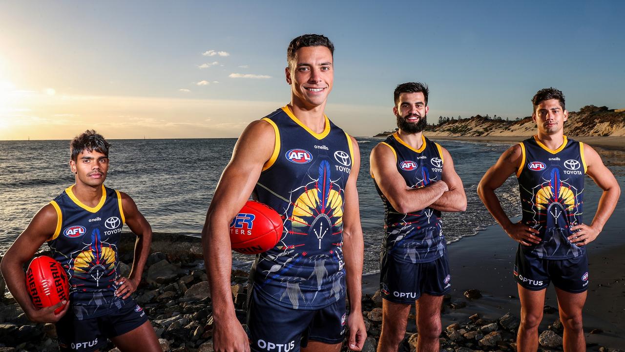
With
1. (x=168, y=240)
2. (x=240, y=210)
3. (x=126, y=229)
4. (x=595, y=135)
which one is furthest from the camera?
(x=595, y=135)

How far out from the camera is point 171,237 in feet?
32.9

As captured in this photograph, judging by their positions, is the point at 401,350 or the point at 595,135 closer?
the point at 401,350

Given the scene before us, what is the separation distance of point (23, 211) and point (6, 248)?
745 cm

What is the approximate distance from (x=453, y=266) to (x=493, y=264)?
734 mm

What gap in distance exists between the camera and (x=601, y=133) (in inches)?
1955

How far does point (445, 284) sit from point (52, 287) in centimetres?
358

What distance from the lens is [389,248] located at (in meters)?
4.01

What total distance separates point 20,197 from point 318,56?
25298 mm

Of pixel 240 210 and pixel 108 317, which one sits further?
pixel 108 317

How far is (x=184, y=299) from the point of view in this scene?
696cm

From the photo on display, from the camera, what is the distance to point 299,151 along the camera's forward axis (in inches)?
96.5

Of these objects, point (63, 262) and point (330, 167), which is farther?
point (63, 262)

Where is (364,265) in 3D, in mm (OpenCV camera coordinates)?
(1072, 1838, 8164)

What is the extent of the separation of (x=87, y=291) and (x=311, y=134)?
2496 millimetres

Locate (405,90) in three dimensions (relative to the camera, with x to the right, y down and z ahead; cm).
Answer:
(99, -91, 422)

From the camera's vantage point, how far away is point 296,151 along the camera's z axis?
8.01 feet

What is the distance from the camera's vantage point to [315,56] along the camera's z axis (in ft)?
8.38

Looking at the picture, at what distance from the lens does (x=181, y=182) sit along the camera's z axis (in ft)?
87.9

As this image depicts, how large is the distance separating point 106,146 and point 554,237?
4571 millimetres

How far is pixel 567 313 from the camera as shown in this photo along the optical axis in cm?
402

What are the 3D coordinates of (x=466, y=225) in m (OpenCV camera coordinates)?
(4.37, 1.41, 11.27)

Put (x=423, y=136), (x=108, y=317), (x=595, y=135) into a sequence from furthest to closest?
1. (x=595, y=135)
2. (x=423, y=136)
3. (x=108, y=317)
